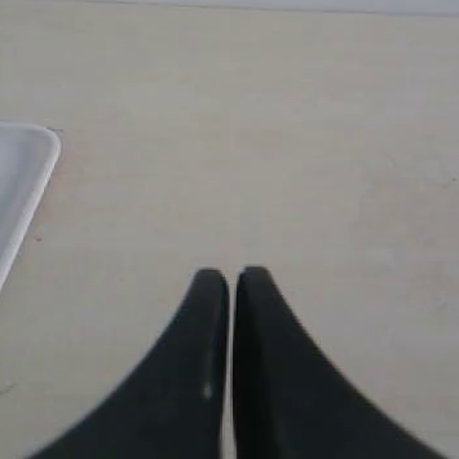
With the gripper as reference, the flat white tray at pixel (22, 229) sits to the left.
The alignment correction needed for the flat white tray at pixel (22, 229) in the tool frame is 12.2 cm to the left and 10.4 cm down.
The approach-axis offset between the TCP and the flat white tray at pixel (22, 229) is 23.0 cm.
